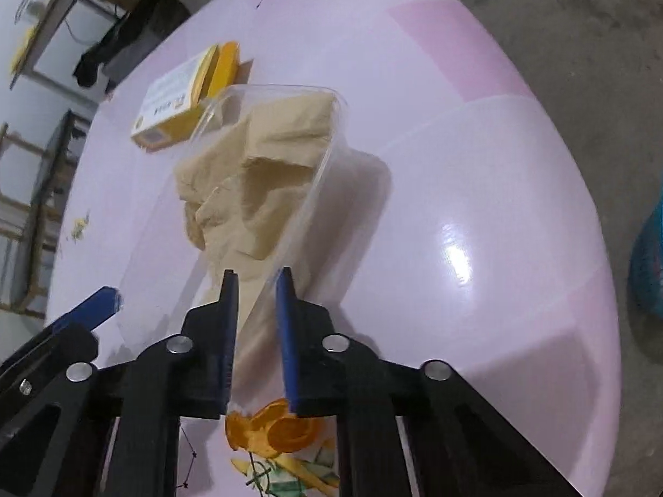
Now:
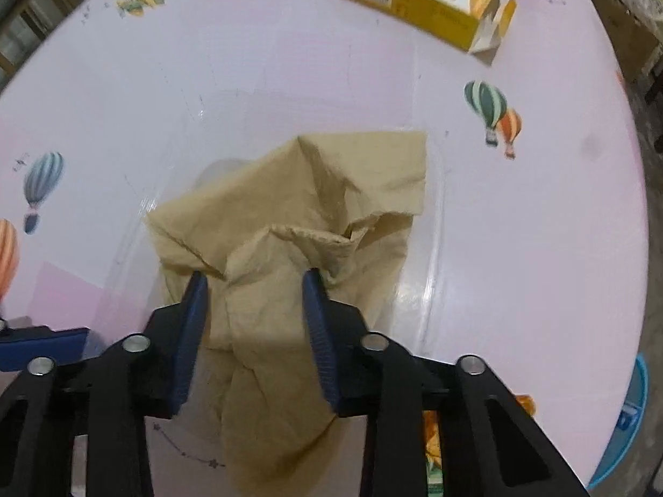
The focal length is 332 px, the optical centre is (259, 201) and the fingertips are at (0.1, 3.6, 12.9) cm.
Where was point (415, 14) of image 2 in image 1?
[180, 132]
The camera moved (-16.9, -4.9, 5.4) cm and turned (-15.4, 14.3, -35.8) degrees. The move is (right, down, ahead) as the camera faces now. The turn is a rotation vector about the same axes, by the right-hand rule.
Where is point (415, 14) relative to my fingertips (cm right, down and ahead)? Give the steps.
Same point in image 1: (180, 132)
Lens distortion: too large to triangulate
Estimated depth ≈ 18.5 cm
Right of the camera ≈ 10.9 cm
Down from the camera ≈ -13.0 cm
From the fingertips = (right, down, depth) − fingertips = (10.9, -13.0, 18.5) − (0.1, 3.6, 12.9) = (10.8, -16.6, 5.6) cm
Between the fingers? no
